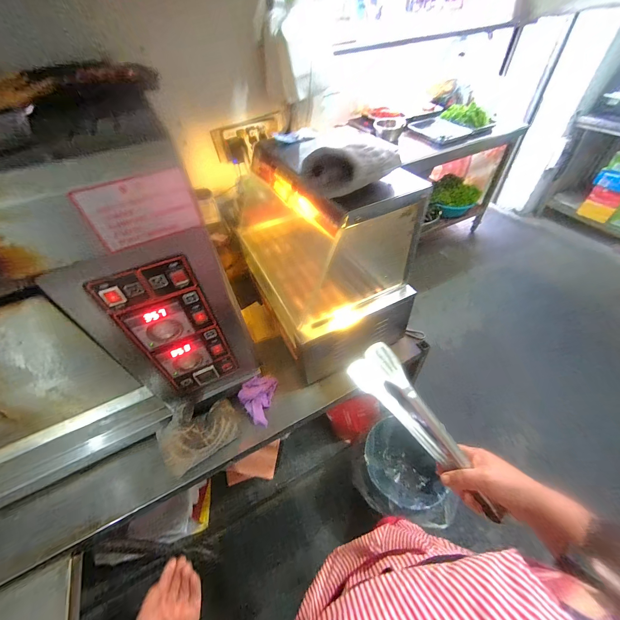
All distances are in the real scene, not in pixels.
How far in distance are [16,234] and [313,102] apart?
1.204 meters

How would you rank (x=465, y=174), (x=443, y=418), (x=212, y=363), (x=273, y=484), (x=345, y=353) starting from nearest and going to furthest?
(x=212, y=363) → (x=345, y=353) → (x=273, y=484) → (x=443, y=418) → (x=465, y=174)

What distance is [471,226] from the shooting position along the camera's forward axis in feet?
7.993

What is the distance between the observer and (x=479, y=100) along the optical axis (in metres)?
2.021

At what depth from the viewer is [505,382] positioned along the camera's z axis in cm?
152.6

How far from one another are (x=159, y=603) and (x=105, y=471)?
0.440 m

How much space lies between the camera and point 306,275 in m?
0.846

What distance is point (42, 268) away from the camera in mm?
366

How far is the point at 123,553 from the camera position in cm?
87.5

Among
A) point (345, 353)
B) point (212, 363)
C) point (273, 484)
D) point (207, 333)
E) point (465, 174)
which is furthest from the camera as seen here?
point (465, 174)

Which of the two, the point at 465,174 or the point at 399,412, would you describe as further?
the point at 465,174

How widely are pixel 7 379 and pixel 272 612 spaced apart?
117.7 cm

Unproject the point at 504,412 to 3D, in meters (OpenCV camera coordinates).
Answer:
(1.017, 0.535, 1.430)

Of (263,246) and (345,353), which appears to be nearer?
(345,353)

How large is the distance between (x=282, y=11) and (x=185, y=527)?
1.793 metres

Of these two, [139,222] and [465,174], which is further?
[465,174]

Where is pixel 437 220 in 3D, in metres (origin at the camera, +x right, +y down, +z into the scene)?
(0.966, -0.678, 2.078)

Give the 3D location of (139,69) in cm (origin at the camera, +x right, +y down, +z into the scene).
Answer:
(-36.2, -50.9, 58.1)

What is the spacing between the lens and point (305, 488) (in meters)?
1.183

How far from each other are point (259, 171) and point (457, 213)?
1.828 meters

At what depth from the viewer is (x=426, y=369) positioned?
64.12 inches

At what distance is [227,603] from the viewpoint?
0.961 m

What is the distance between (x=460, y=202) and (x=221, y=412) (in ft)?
7.719
